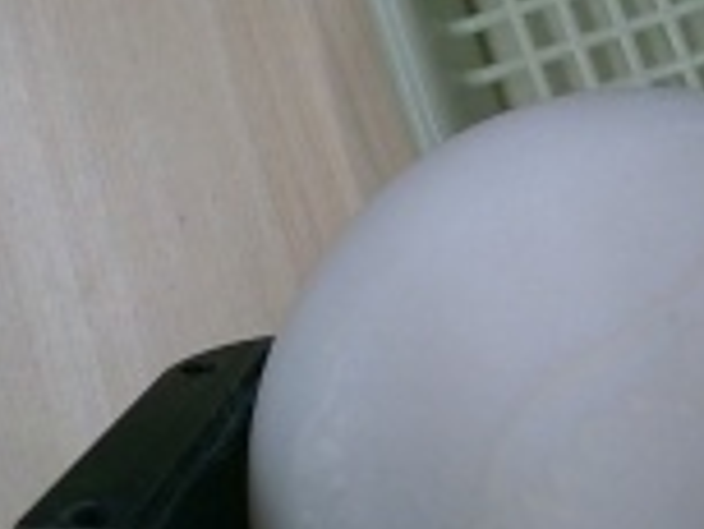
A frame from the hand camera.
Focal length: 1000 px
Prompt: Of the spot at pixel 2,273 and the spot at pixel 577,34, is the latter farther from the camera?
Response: no

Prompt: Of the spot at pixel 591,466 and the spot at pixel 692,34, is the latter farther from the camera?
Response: yes

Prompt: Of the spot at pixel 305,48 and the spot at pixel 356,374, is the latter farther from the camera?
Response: no

